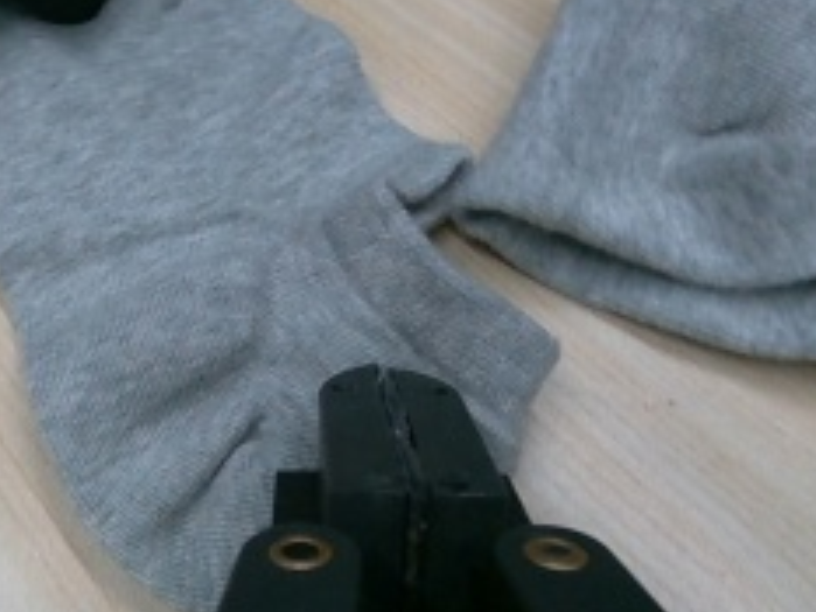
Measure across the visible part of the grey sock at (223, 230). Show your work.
True span ≈ 7.4 cm
Opposite edges: (19, 329), (413, 139)
Span in the image = √((413 − 19)² + (329 − 139)²) = 437 px
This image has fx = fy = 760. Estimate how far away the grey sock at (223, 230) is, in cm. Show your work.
Depth = focal length × true span ÷ span in the image = 760 × 7.4 ÷ 437 = 12.9 cm
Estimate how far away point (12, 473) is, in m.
0.12
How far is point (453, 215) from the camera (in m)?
0.12
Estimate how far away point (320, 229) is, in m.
0.12
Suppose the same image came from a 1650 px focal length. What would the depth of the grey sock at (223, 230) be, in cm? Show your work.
Depth = focal length × true span ÷ span in the image = 1650 × 7.4 ÷ 437 = 27.9 cm
